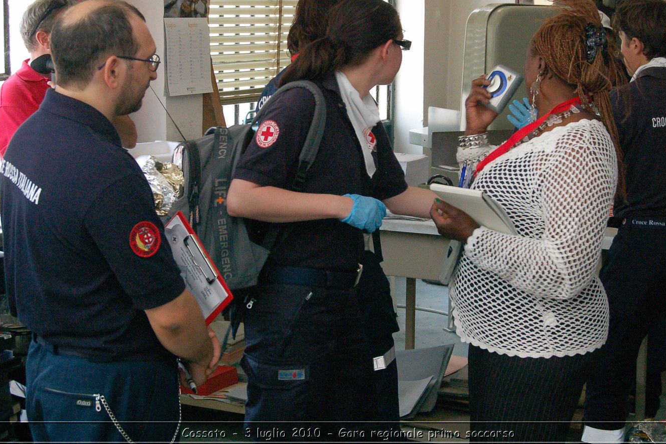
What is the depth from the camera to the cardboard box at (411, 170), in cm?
440.6
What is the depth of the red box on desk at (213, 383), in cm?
311.1
